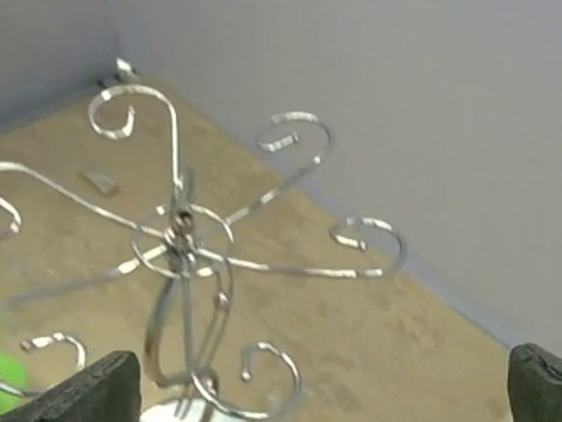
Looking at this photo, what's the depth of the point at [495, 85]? 63.6 centimetres.
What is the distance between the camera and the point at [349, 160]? 82.0 centimetres.
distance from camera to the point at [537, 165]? 63.7 centimetres.
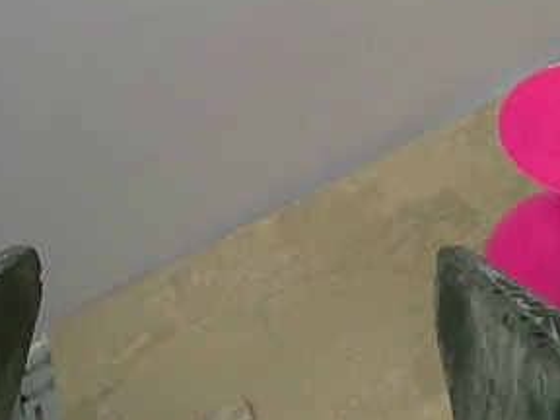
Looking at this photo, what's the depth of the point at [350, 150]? 79.0 centimetres.
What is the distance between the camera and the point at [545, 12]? 74.5 centimetres.
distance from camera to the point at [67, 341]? 80.0 centimetres.
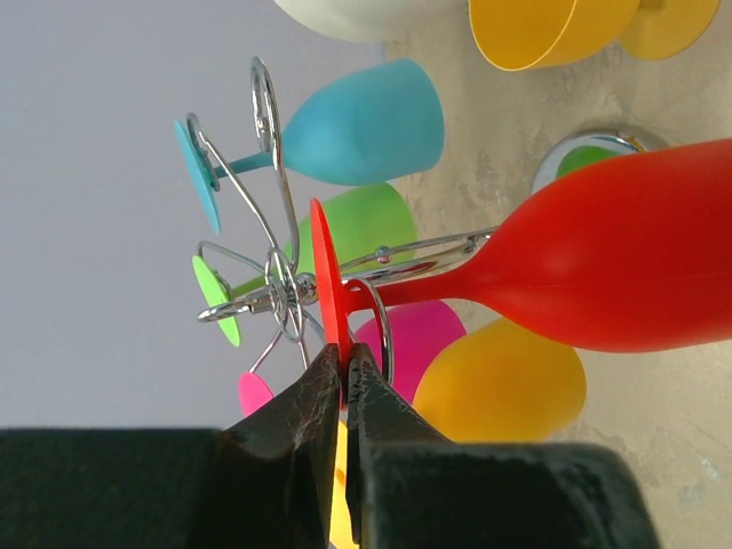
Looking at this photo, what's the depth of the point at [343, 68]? 62.8 centimetres.
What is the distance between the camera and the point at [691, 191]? 14.3 centimetres.
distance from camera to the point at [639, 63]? 36.0 centimetres.
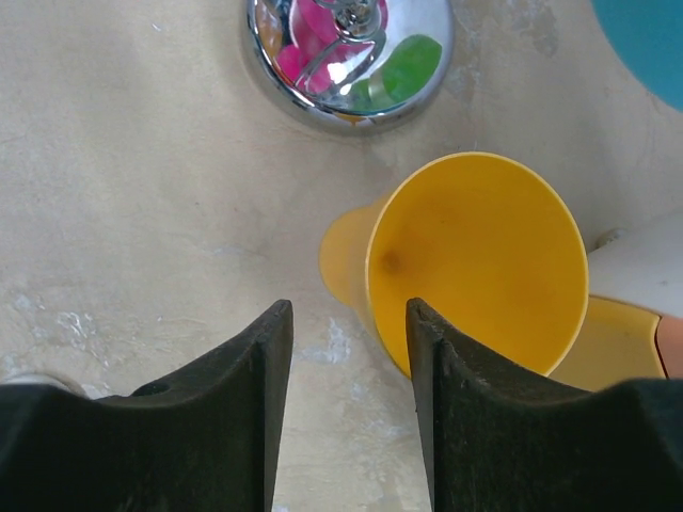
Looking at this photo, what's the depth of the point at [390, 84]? 28.7 centimetres.
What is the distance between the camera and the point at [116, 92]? 26.8 centimetres.
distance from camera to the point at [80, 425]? 4.0 centimetres.
